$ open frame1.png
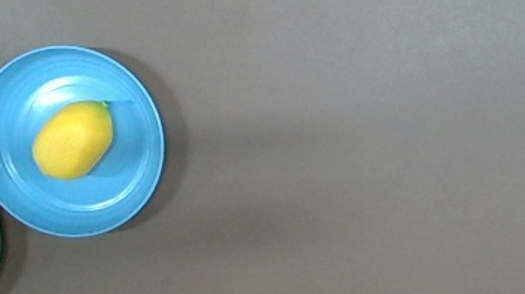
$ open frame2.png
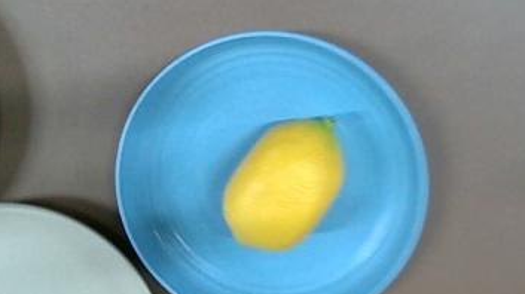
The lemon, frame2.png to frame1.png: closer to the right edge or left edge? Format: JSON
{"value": "left edge"}
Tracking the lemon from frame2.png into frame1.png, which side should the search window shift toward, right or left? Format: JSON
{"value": "left"}
